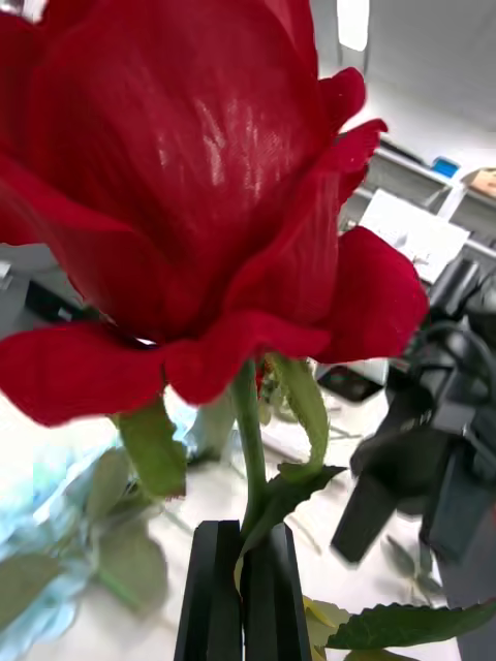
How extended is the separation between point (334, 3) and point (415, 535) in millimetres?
4684

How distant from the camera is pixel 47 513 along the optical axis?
0.324 metres

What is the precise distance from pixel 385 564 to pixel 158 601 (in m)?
0.346

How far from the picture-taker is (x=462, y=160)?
4.900m

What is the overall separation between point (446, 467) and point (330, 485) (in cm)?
49.7

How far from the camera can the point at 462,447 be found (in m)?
0.234

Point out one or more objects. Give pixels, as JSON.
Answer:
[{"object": "bloom", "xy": [186, 177]}]

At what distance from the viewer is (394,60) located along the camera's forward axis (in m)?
4.254

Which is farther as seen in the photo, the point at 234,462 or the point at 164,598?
the point at 234,462

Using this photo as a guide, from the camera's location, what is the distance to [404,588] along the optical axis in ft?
1.823

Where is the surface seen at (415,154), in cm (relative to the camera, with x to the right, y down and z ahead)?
(210.9, -219.1, 498.6)

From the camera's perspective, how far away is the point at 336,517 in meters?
0.626

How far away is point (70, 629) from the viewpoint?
0.356 metres

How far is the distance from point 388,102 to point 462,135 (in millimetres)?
977

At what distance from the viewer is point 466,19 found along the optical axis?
10.628 feet

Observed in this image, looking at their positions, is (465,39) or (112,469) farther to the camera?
(465,39)

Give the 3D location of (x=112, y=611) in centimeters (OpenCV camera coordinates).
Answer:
(-12.7, 26.8, 38.2)

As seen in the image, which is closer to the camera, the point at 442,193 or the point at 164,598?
the point at 164,598
